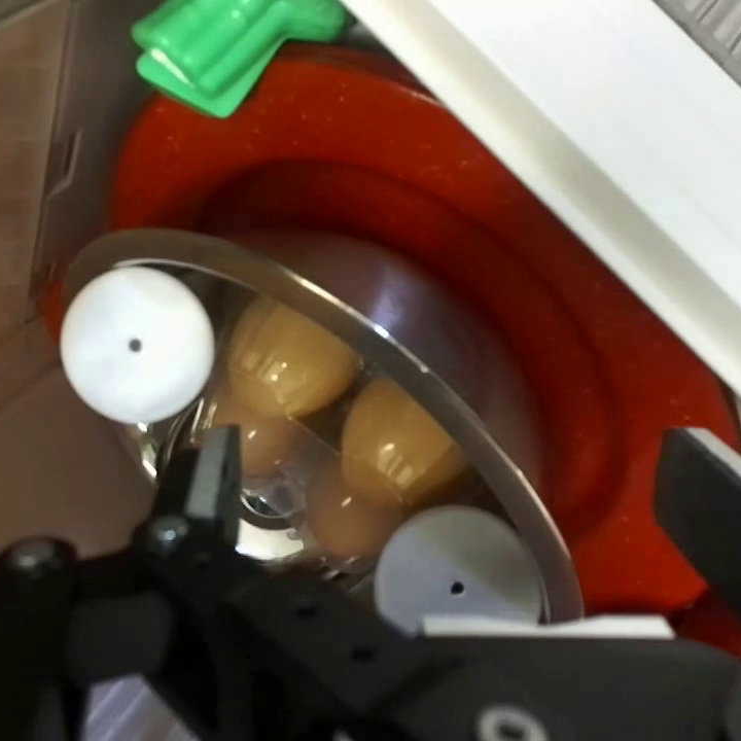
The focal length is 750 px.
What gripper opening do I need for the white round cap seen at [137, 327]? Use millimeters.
44 millimeters
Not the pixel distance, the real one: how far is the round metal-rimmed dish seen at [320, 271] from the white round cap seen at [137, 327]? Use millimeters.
55 millimeters
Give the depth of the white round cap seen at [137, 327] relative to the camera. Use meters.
0.212 meters
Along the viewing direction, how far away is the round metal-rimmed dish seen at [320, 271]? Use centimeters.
19.6 centimeters
